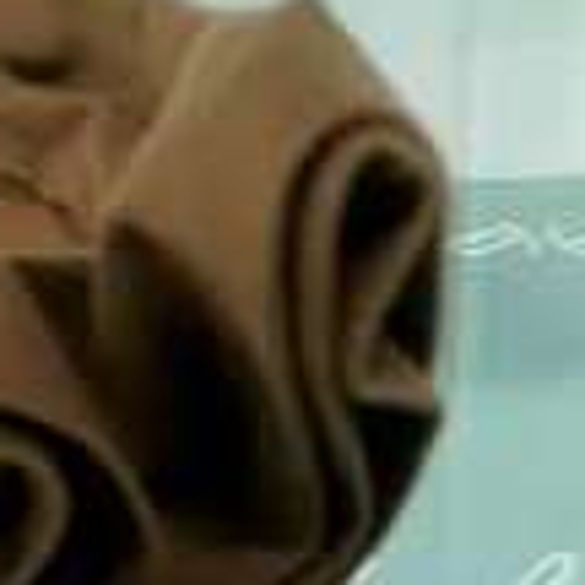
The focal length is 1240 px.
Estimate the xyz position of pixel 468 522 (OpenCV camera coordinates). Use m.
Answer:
(0.054, 0.071, 0.394)

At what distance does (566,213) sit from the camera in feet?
1.251

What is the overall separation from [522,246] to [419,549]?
100 millimetres

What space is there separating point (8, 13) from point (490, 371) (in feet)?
0.686

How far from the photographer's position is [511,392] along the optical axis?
1.277ft

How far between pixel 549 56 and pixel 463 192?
1.80 inches

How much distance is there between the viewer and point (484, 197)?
15.49 inches

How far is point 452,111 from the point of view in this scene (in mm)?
396

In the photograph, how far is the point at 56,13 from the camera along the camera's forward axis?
17.17 inches

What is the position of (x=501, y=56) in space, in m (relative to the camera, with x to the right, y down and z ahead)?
(0.061, -0.070, 0.389)

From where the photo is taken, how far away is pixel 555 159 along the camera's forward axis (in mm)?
383

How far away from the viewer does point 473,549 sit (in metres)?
0.393

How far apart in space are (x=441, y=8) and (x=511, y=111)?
3.9 centimetres

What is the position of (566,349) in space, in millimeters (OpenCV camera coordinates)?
(79, 17, 382)

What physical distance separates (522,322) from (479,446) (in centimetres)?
4.0

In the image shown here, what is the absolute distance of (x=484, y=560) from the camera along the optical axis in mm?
392

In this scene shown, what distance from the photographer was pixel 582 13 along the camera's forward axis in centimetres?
37.8
